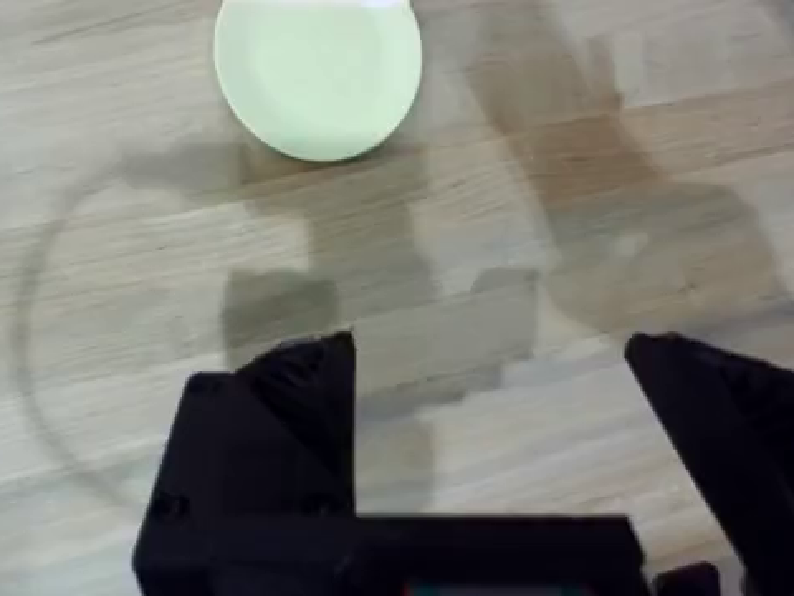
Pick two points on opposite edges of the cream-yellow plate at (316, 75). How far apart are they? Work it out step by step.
Physical span ≈ 11.2 cm
Edge pixels: (217, 81), (419, 81)
Span in the image = 419 − 217 = 202 px
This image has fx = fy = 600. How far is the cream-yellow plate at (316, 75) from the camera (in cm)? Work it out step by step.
Distance from the camera = focal length × physical span ÷ span in the image = 600 × 11.2 ÷ 202 = 33.3 cm
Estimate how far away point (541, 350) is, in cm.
38.6
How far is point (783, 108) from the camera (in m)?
0.388
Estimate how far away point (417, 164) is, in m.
0.357
